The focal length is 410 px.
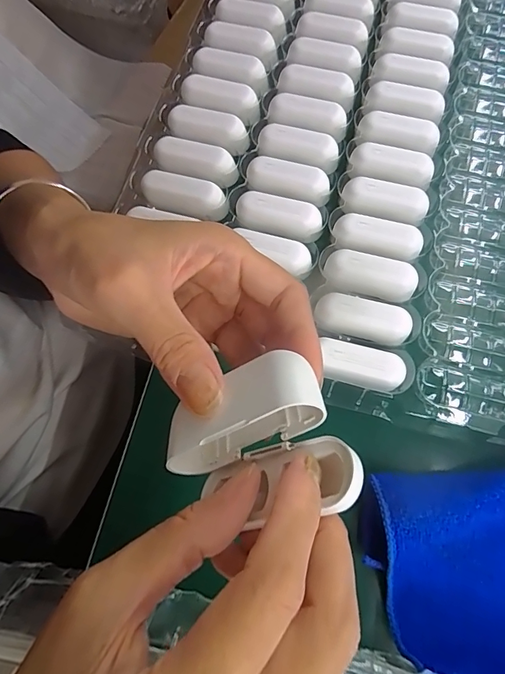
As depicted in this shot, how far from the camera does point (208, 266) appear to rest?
0.182 metres

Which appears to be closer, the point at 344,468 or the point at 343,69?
the point at 344,468

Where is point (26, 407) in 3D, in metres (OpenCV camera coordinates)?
(-0.161, 0.045, 0.332)

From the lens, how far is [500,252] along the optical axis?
0.280m

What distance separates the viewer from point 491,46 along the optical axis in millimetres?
313

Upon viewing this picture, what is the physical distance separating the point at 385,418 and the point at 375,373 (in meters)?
0.037

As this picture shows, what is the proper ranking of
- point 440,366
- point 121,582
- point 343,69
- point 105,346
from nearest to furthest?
point 121,582, point 440,366, point 343,69, point 105,346

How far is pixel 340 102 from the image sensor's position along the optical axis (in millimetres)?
294

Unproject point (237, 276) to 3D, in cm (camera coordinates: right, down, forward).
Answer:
(-0.5, -3.0, 18.3)

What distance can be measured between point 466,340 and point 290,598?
0.221 m

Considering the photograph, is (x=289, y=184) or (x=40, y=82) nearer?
(x=289, y=184)

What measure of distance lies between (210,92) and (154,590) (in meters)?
0.319

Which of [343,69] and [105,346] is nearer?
[343,69]

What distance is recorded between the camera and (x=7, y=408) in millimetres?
318

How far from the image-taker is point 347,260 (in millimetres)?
266

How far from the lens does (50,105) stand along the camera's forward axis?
0.662 metres

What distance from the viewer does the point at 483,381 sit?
264mm

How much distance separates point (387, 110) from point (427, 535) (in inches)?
11.37

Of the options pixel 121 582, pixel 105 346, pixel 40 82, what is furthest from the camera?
pixel 40 82

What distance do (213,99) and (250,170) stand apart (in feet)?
0.238

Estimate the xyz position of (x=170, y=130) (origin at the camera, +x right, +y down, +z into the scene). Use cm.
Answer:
(-6.2, -16.5, 30.4)

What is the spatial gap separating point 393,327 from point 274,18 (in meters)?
0.291

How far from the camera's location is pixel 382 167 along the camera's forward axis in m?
0.281
